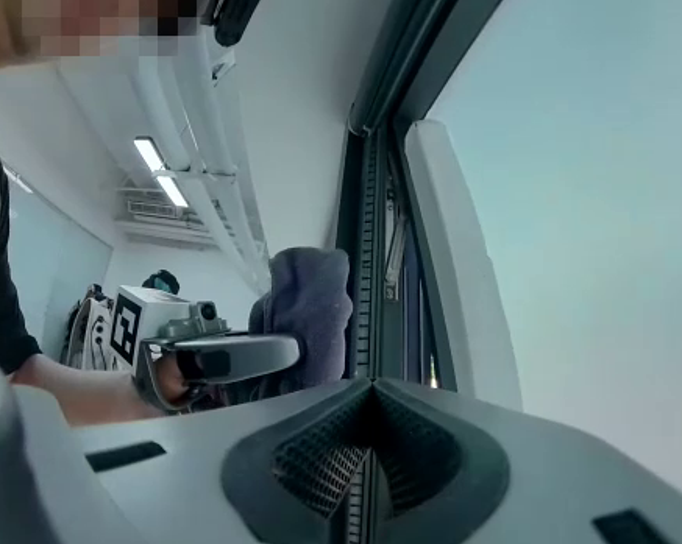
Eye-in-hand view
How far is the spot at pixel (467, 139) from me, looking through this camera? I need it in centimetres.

26.3 cm

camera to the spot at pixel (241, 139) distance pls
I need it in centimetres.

79.4 cm

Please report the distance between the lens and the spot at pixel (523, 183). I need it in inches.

7.4 in

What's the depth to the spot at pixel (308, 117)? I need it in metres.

0.467 m

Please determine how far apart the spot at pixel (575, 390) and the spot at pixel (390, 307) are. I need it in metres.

0.226 m

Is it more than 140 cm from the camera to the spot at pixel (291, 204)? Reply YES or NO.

NO

